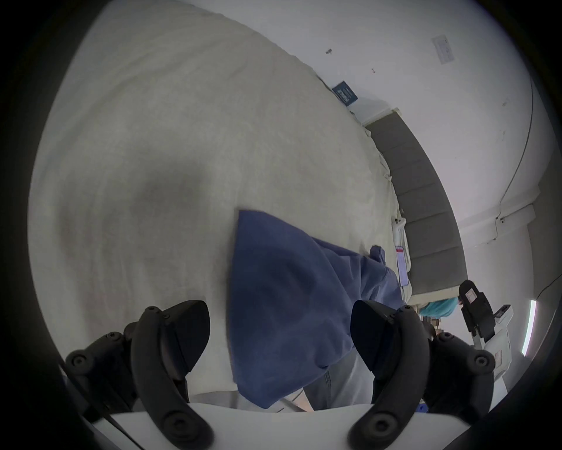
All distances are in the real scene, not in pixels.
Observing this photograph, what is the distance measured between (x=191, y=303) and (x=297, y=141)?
10.00 inches

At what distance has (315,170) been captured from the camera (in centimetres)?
25.7

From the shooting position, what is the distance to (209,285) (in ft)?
0.361

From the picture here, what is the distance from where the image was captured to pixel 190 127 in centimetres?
12.3

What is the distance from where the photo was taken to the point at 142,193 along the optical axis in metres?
0.088

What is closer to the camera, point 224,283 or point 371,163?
point 224,283

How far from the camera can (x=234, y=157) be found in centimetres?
15.2

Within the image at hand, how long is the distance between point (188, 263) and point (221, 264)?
0.026m

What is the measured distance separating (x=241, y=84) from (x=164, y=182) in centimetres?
20.1

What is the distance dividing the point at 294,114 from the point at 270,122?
0.296ft

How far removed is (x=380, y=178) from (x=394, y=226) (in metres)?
0.206

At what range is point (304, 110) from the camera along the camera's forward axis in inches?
11.88

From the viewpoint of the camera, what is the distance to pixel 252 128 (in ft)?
0.590

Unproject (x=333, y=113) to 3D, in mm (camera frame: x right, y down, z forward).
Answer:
(175, -375, 458)

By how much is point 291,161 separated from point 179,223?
0.167m

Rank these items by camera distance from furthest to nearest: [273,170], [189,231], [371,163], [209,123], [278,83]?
[371,163] > [278,83] > [273,170] > [209,123] > [189,231]

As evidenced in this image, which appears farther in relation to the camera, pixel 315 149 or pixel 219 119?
pixel 315 149

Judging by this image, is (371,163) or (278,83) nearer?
(278,83)

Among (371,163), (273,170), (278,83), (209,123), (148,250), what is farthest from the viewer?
(371,163)

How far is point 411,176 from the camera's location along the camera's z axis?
25.48 inches

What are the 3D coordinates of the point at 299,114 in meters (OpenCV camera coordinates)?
(0.035, -0.218, 0.279)

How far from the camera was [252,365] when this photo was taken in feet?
0.343

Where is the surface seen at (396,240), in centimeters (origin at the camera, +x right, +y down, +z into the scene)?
(44.0, 5.6, 54.0)
